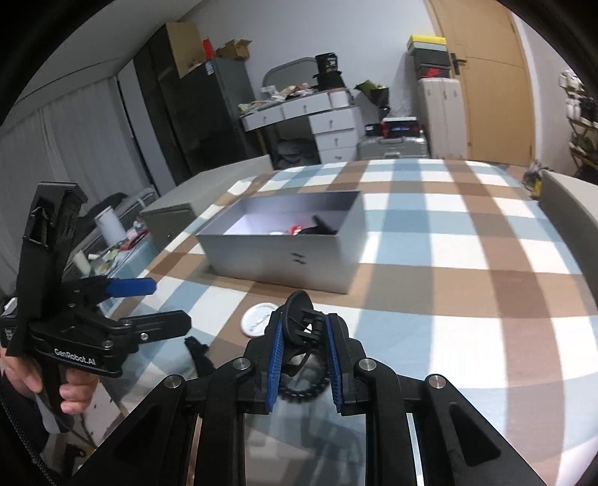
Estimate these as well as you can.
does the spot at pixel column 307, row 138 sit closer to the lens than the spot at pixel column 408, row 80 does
No

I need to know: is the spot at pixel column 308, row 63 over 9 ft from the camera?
No

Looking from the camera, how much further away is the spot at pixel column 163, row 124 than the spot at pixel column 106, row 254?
3.9 ft

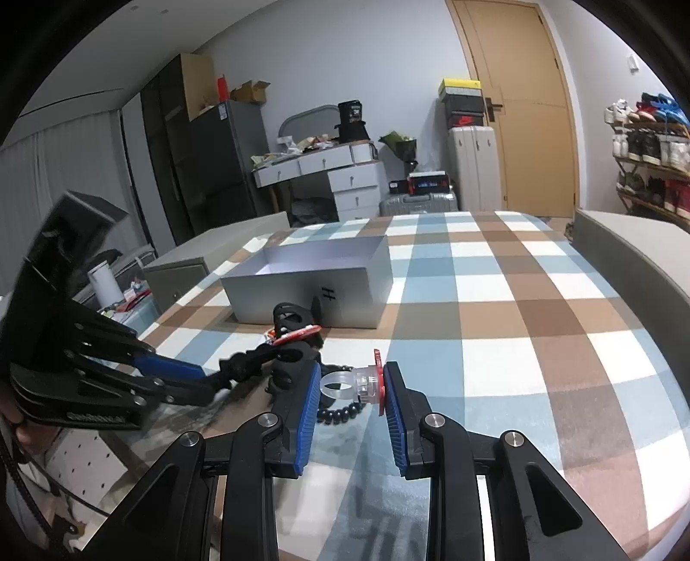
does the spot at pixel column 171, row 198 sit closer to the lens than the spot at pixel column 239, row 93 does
No

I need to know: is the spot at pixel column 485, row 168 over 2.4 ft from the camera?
Yes

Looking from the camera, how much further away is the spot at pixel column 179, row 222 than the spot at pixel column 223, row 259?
5.8 ft

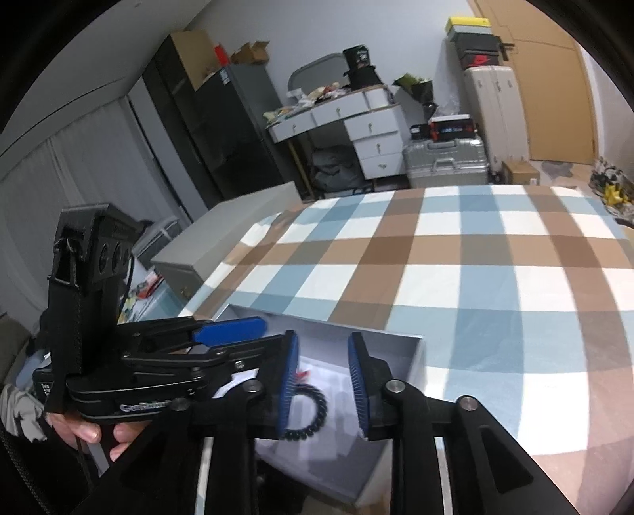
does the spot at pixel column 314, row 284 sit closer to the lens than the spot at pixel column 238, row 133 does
Yes

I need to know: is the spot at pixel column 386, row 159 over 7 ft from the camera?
No

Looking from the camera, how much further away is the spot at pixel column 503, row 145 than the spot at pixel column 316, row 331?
2.6 ft

